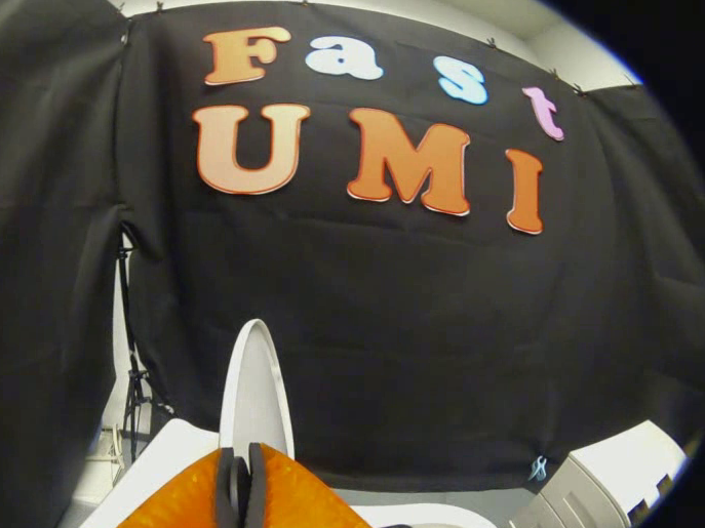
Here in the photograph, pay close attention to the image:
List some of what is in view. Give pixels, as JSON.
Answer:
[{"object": "white toilet lid", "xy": [257, 383]}]

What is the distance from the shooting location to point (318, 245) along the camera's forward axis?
1.046 metres

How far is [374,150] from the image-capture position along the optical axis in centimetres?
100.9

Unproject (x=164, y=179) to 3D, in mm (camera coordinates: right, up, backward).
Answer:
(-649, 379, -1031)

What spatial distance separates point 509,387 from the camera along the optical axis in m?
1.109

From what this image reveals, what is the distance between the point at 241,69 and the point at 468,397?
1593 millimetres

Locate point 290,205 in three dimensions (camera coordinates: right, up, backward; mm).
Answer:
(-186, 215, -1029)

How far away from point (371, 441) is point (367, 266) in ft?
2.593

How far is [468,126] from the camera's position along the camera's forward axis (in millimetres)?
1019

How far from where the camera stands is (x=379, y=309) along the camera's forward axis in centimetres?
107.0

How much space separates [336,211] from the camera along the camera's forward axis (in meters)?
1.031

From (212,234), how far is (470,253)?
2.853ft

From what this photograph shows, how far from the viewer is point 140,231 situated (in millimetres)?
1022

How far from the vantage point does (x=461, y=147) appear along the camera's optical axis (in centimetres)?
101.7

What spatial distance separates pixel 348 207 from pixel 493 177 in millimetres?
539
